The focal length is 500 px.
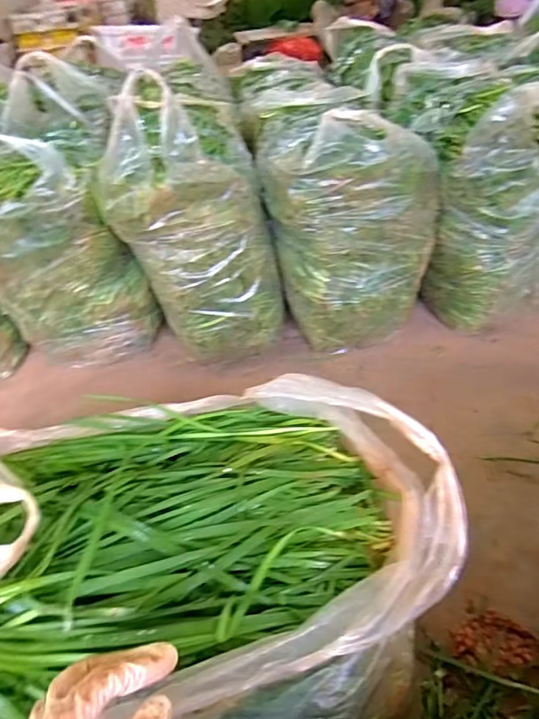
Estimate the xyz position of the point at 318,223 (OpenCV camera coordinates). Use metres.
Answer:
(0.102, -0.284, 1.037)

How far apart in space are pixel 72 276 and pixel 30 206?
16.0 cm

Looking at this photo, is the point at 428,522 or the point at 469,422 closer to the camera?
the point at 428,522

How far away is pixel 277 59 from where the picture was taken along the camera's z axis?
1.613 m

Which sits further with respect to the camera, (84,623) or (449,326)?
(449,326)

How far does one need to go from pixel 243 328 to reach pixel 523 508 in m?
0.667

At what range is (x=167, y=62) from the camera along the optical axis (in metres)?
1.657

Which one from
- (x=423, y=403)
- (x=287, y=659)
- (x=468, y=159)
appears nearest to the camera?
(x=287, y=659)

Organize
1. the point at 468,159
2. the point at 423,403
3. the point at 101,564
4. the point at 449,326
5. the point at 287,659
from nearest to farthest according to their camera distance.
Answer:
the point at 287,659 < the point at 101,564 < the point at 468,159 < the point at 423,403 < the point at 449,326

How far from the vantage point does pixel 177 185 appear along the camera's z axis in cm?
94.5

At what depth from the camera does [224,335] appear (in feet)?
3.752

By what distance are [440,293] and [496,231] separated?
0.222 m

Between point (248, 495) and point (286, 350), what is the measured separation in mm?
805

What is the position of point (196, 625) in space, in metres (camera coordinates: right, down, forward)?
(-0.062, 0.226, 0.422)

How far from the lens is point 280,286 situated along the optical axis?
1233 mm

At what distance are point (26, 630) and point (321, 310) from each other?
2.870ft

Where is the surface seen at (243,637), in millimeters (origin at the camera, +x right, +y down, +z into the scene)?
(-21, 225, 402)

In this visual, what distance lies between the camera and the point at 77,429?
632 millimetres

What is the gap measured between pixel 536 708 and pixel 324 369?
736mm

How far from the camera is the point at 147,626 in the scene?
1.344ft

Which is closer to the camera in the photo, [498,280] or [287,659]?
[287,659]

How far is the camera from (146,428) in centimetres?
63.0

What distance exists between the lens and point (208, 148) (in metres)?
1.078
